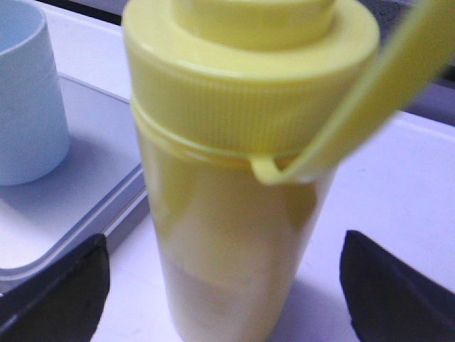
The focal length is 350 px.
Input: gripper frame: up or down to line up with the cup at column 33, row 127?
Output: up
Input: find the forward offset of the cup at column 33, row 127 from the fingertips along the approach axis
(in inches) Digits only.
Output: 3.1
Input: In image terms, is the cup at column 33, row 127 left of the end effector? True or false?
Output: true
